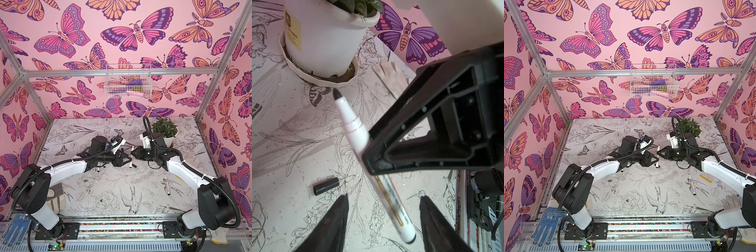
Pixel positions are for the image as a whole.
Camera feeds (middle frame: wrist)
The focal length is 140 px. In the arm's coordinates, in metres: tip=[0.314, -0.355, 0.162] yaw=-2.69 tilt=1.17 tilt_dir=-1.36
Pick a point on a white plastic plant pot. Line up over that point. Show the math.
White plastic plant pot: at (321, 43)
Going straight down, the gripper lands at: (329, 222)
Gap right in the picture: about -0.085 m
Gap up in the picture: about 0.231 m
Picture right, in the arm's axes = (cos(yaw), sin(yaw)) = (cos(-2.69), sin(-2.69)) = (-0.900, -0.436)
Picture up, in the arm's axes = (-sin(yaw), cos(yaw)) = (0.436, -0.900)
Move = gap right * picture right + gap up * picture up = -0.085 * (-0.900, -0.436) + 0.231 * (0.436, -0.900) = (0.177, -0.171) m
Target = tip + move = (0.314, -0.355) + (0.177, -0.171) = (0.491, -0.526) m
Length of the move = sqrt(0.177^2 + (-0.171)^2) = 0.246 m
Lined up before the move (within 0.02 m)? 0.246 >= 0.02, so no
